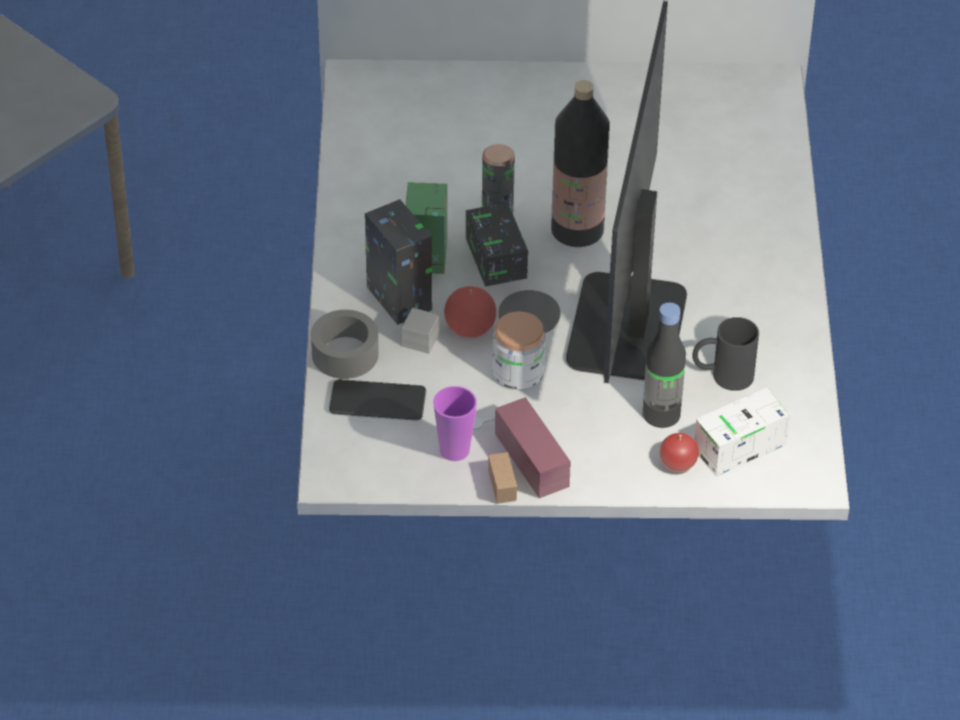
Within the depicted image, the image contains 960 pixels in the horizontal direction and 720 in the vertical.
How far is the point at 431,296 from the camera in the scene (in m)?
4.642

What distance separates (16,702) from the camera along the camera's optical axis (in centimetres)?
511.8

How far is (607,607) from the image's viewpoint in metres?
5.276

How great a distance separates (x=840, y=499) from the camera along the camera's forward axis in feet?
14.436

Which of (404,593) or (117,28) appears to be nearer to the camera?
(404,593)

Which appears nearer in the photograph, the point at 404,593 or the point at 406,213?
the point at 406,213

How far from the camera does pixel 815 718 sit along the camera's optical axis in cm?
511.0

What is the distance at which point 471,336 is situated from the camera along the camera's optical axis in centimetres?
459.9

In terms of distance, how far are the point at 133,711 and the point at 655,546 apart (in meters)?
1.007

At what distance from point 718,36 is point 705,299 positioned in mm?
585

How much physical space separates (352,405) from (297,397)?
1.123m

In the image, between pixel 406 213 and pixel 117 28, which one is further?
pixel 117 28

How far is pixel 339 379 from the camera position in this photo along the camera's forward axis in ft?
14.927

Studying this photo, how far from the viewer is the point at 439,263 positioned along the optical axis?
4.705 m

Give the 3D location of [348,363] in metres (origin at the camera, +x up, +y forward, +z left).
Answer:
(-0.005, 4.537, 0.205)

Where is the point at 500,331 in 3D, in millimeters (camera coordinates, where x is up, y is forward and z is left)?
(44, 4495, -32)

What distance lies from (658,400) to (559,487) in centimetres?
20.8
